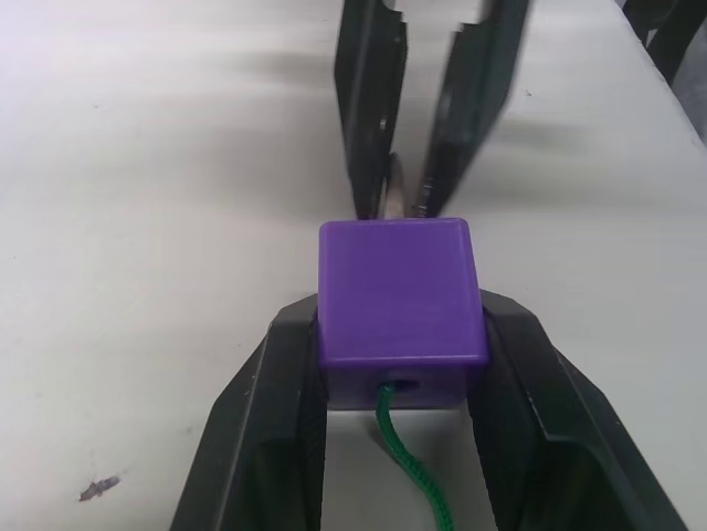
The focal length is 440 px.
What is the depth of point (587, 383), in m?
0.064
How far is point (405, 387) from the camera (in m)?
0.081
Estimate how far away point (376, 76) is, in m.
0.102
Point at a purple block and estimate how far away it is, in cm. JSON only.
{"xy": [400, 289], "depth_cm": 7.8}
